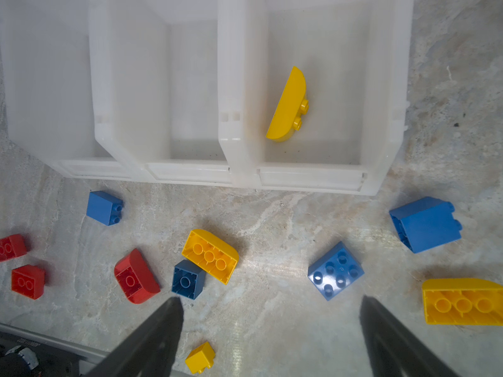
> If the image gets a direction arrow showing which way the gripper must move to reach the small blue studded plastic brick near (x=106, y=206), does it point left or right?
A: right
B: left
B
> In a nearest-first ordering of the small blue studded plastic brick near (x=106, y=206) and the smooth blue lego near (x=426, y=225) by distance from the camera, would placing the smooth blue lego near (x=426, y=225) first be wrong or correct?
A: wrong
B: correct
B
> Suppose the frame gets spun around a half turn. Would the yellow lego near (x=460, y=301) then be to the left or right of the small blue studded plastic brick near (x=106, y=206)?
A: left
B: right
A
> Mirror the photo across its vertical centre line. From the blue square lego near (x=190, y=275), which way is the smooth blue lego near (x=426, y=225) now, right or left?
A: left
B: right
A
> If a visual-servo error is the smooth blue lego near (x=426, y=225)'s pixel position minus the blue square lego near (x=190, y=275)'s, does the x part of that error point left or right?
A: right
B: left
A
